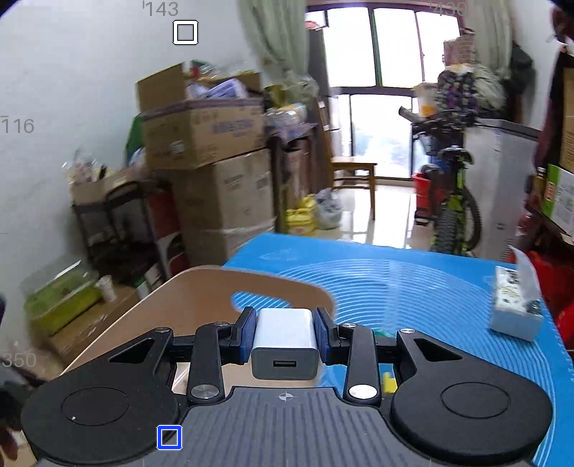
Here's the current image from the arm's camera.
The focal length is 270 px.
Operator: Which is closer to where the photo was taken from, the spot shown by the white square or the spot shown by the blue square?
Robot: the spot shown by the blue square
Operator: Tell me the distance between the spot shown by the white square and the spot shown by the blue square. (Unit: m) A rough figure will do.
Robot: 2.04 meters
